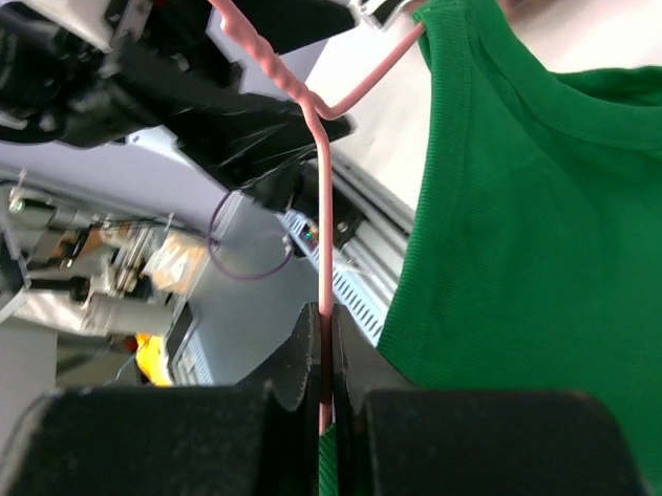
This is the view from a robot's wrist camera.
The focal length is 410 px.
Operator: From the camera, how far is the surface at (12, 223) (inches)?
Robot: 28.3 inches.
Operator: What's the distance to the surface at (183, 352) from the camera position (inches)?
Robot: 36.6 inches.
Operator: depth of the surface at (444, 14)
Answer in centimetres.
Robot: 19.5 centimetres.
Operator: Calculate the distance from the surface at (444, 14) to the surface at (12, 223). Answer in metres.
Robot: 0.811 metres.
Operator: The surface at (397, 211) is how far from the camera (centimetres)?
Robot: 56.0 centimetres.
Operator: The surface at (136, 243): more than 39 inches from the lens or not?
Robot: Yes.
